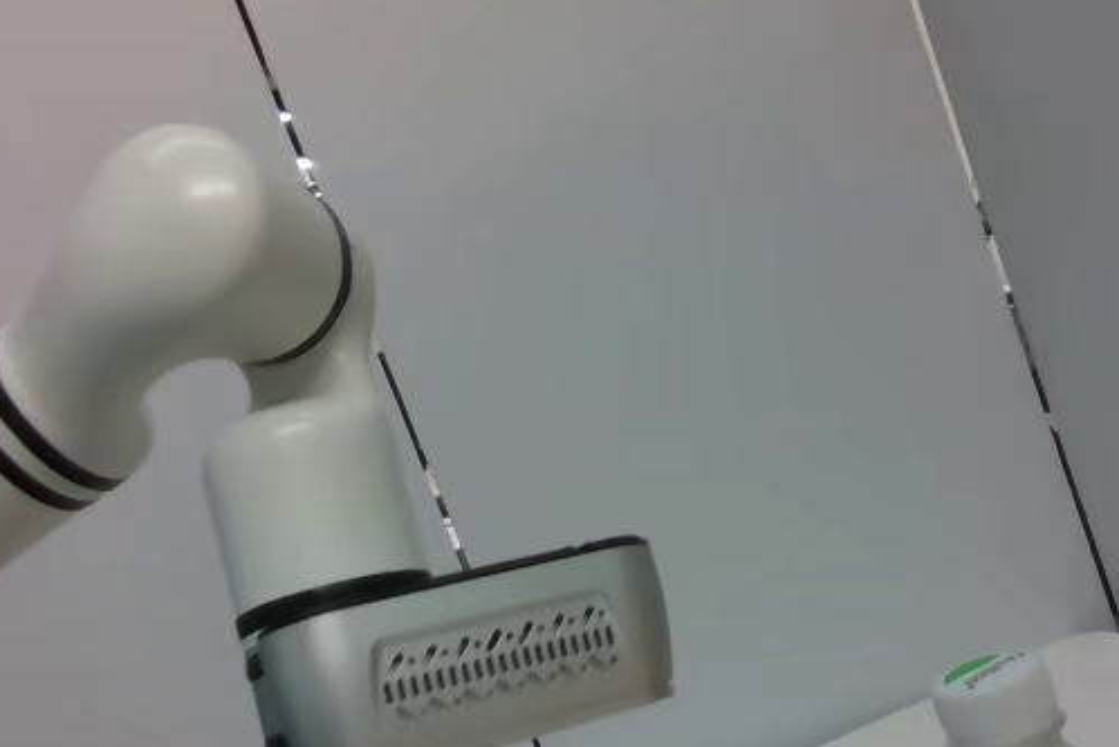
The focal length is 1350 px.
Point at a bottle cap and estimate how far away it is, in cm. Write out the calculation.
Pixel: (994, 703)
Opposite edges: (939, 720), (1052, 682)
Span in the image = √((1052 - 939)² + (720 - 682)²) = 119 px
Physical span ≈ 3.2 cm
Distance from the camera = focal length · physical span / span in the image = 1350 · 3.2 / 119 = 36.3 cm
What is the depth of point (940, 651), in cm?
93.2
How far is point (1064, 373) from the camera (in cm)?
89.1
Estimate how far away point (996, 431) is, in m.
0.925
